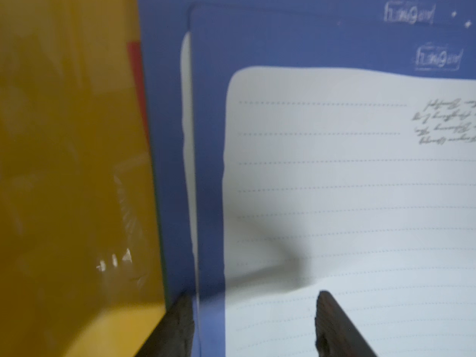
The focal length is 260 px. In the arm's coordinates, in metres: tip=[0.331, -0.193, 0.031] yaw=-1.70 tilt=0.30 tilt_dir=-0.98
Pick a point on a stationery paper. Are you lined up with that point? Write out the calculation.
Stationery paper: pixel (382, 206)
Spot straight below the gripper: (252, 297)
Gap right in the image ≈ 0.048 m
Gap up in the image ≈ 0.031 m
Image right, in the arm's axes = (cos(yaw), sin(yaw)) = (cos(-1.70), sin(-1.70)) = (-0.129, -0.992)
Image up, in the arm's axes = (-sin(yaw), cos(yaw)) = (0.992, -0.129)
Move = gap right × image right + gap up × image up = 0.048 × (-0.129, -0.992) + 0.031 × (0.992, -0.129) = (0.025, -0.052) m
Goal = tip + move = (0.331, -0.193) + (0.025, -0.052) = (0.356, -0.245) m
Length of the move = √(0.025² + (-0.052)²) = 0.058 m
Lined up (within 0.02 m)? 0.058 ≥ 0.02, so no
